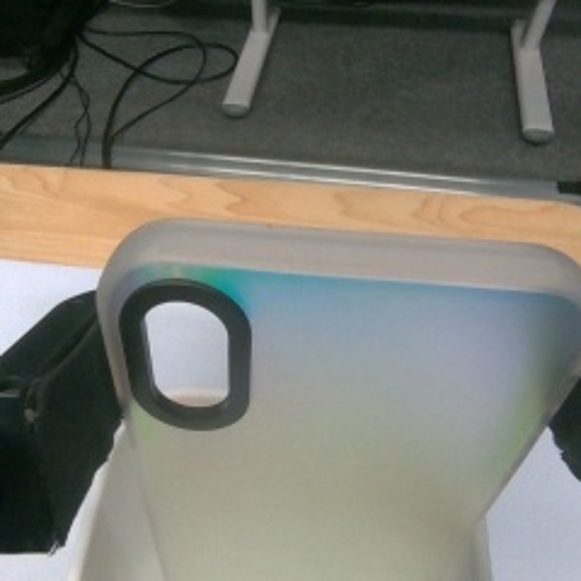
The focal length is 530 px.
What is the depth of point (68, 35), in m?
1.544
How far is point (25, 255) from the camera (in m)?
0.331
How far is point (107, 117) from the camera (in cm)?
138.7
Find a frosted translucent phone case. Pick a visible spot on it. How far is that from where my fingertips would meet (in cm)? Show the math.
Where the fingertips would meet: pixel (316, 320), depth: about 11.2 cm
Frosted translucent phone case: pixel (424, 337), depth: about 7.1 cm
Ahead = object depth - fingertip depth = 7.1 - 11.2 = -4.1 cm
Right of the fingertips: about 1.1 cm
Down from the fingertips: about 0.0 cm
Distance = sqrt(ahead^2 + right^2 + down^2) = sqrt((-4.1)^2 + 1.1^2 + 0.0^2) = 4.2 cm
